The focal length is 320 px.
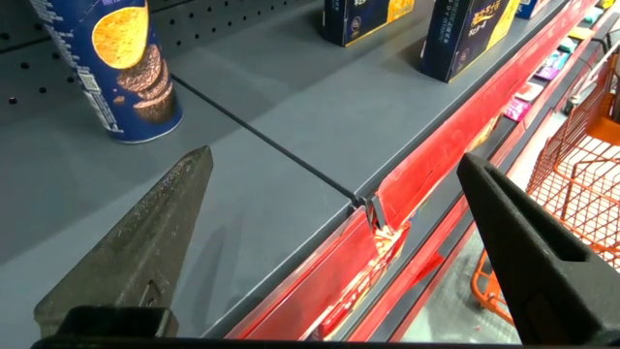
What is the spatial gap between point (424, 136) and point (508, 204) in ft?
0.658

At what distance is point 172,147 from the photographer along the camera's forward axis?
0.865ft

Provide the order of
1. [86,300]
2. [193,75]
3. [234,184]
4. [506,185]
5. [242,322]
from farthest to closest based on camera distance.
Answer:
1. [193,75]
2. [234,184]
3. [242,322]
4. [506,185]
5. [86,300]

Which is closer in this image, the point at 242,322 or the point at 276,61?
the point at 242,322

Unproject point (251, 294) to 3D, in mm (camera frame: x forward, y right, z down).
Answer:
(185, -34, 68)

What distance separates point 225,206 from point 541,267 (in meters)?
0.189

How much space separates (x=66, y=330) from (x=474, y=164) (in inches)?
4.89

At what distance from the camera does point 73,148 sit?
26.0cm

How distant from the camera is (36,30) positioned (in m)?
0.271

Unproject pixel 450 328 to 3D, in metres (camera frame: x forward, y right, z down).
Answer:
(1.013, 0.456, 0.481)

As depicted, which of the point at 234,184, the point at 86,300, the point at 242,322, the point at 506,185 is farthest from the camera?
the point at 234,184

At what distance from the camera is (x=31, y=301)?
7.06 inches

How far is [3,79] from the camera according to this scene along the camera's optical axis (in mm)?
267

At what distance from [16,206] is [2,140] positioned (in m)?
0.084

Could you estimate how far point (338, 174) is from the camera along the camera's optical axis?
24.9 cm

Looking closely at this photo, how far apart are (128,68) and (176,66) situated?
0.121m

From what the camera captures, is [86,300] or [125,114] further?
[125,114]

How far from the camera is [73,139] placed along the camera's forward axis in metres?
0.268

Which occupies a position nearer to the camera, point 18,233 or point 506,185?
point 506,185

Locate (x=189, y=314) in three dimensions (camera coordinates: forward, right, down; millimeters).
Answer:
(176, -67, 76)

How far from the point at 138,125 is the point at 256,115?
0.324 ft

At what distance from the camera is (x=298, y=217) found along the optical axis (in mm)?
221

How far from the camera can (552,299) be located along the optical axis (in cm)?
7.6
